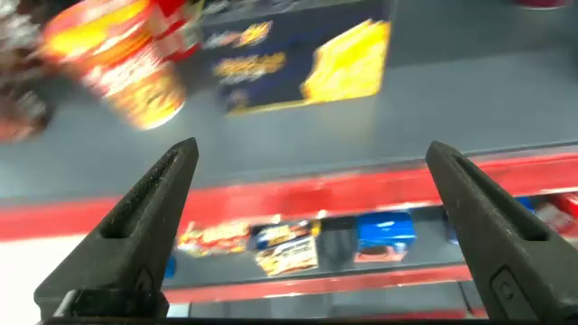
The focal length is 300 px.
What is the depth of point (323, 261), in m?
0.608
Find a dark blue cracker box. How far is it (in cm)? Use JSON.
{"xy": [386, 233], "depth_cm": 50.0}
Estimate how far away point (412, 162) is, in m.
0.253
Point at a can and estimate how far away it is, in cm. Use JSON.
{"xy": [99, 35], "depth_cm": 23.2}
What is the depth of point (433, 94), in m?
0.292
